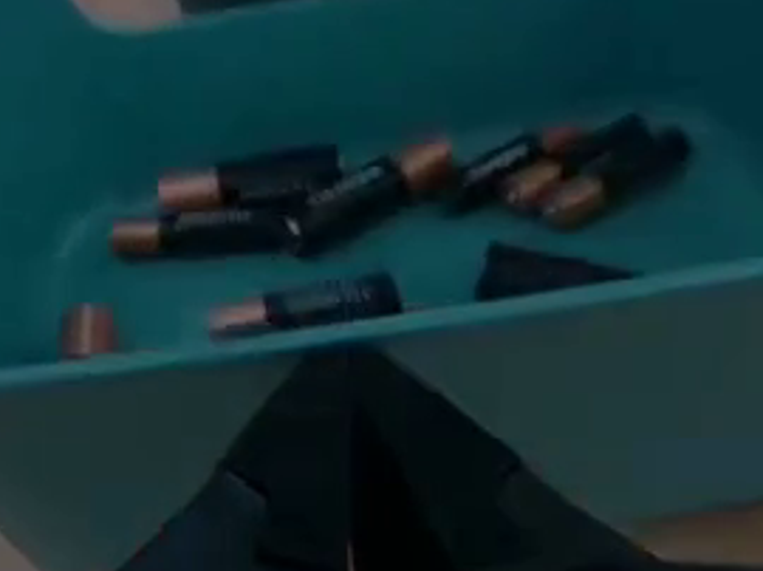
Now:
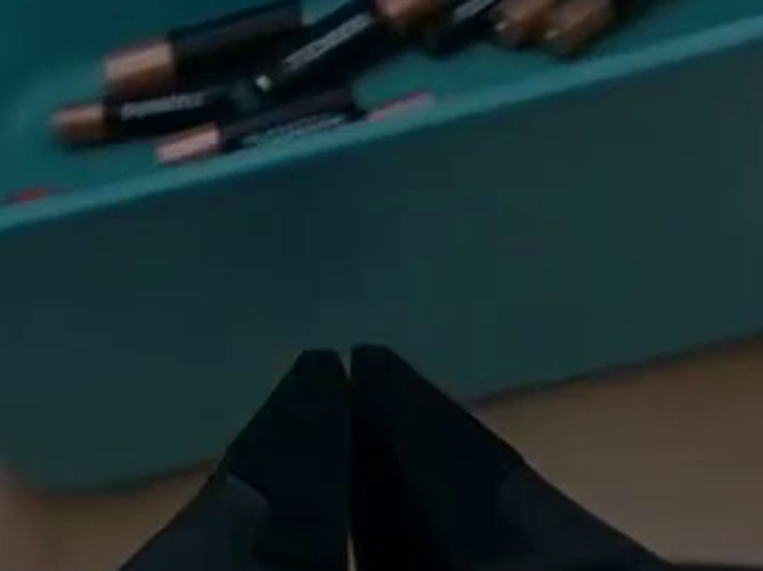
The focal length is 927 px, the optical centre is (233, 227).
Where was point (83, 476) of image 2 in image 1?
hidden
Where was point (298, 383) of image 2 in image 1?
on the gripper
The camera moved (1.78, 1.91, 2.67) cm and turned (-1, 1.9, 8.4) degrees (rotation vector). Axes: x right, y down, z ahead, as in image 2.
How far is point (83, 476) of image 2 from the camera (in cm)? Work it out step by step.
In image 1: hidden, so can't triangulate
Depth ≈ 15.1 cm
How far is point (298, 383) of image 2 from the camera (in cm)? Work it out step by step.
In image 1: it moves with the camera, so can't triangulate
Depth ≈ 9.5 cm
